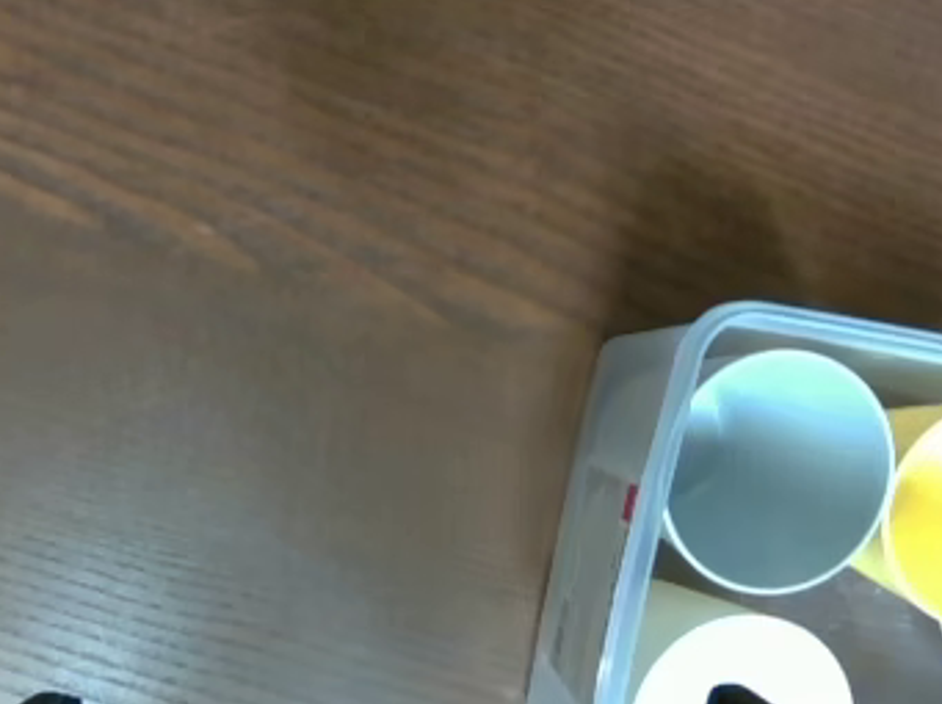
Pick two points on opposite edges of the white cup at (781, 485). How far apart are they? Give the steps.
True size: about 7.6 cm
Opposite edges: (757, 593), (812, 353)
Size in the image = sqrt((812 - 757)^2 + (593 - 353)^2) = 246 px
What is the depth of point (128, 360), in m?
0.333
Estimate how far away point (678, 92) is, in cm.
35.1
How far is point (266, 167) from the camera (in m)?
0.333
